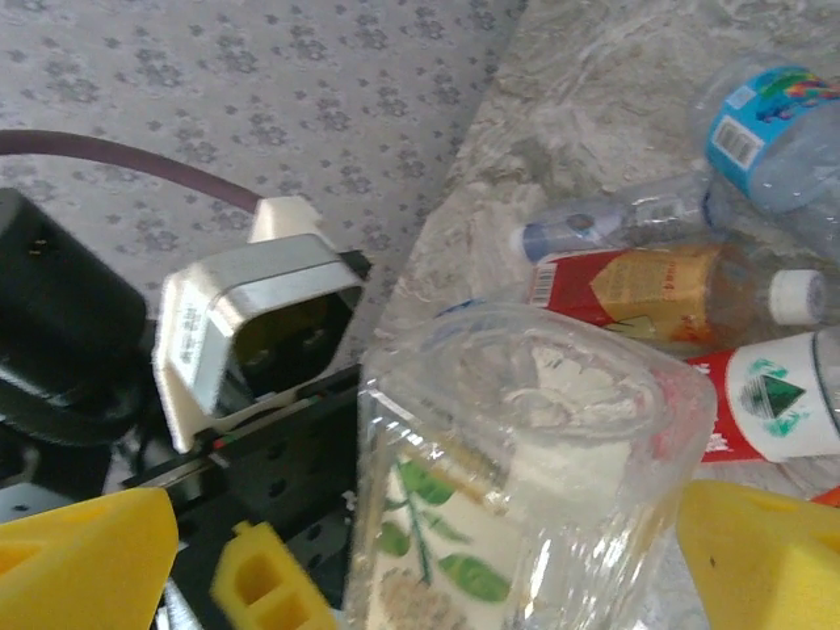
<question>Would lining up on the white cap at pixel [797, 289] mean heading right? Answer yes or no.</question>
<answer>yes</answer>
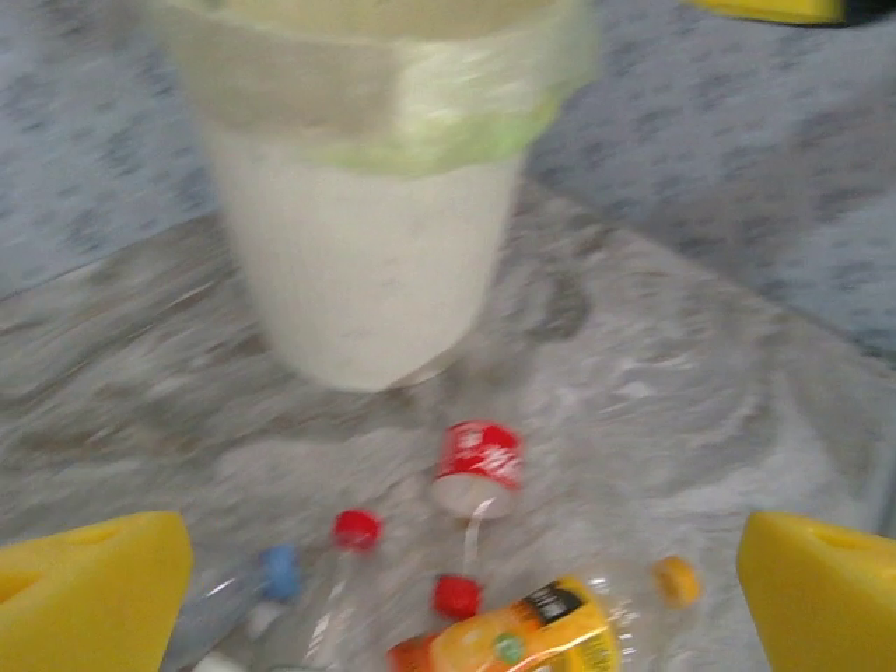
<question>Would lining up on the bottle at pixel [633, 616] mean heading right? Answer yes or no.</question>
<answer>yes</answer>
